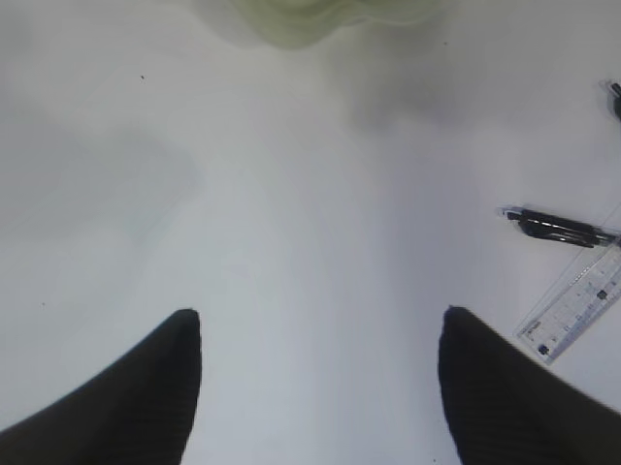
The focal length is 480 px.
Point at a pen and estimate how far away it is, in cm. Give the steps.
Location: (553, 225)
Endpoints: (556, 241), (562, 217)
Span in pixels = sqrt((562 - 556)^2 + (241 - 217)^2) = 25 px
Real span ≈ 1.5 cm
Distance from the camera = focal length * real span / span in pixels = 480 * 1.5 / 25 = 28.8 cm
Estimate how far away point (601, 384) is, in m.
0.308
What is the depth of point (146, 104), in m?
0.306
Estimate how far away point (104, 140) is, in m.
0.307
